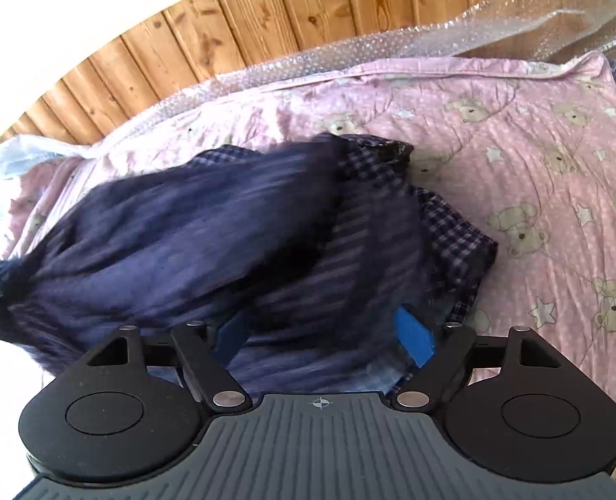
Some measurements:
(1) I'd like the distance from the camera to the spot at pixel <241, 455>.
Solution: around 45 mm
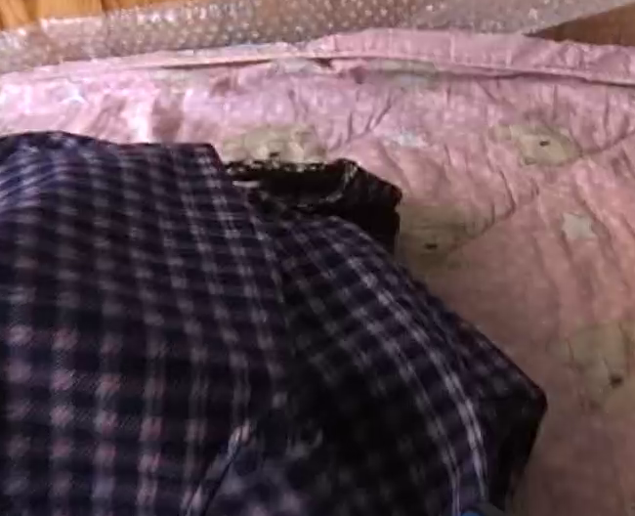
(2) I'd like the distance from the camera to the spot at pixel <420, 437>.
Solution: around 198 mm
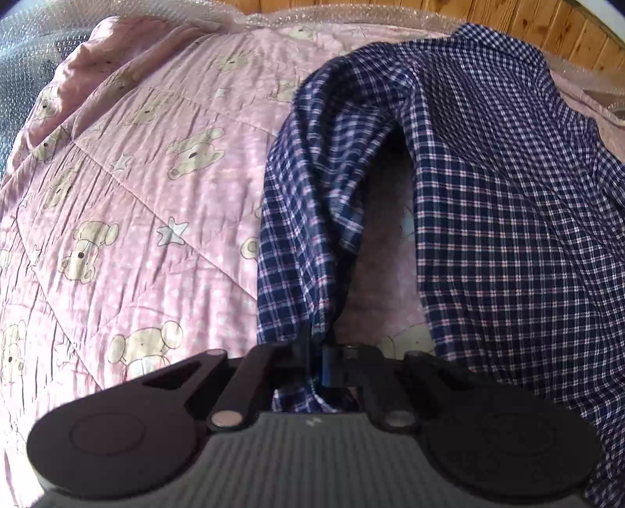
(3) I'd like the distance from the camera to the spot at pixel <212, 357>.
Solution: around 93 mm
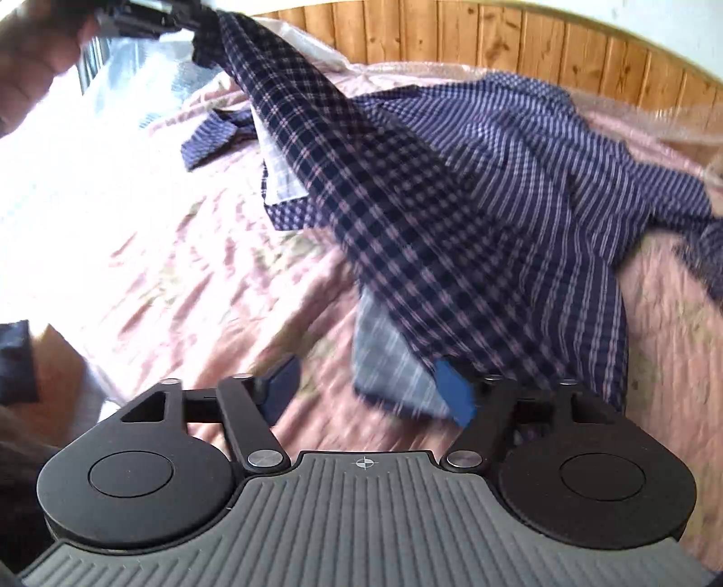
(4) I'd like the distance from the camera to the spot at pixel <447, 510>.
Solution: around 48 mm
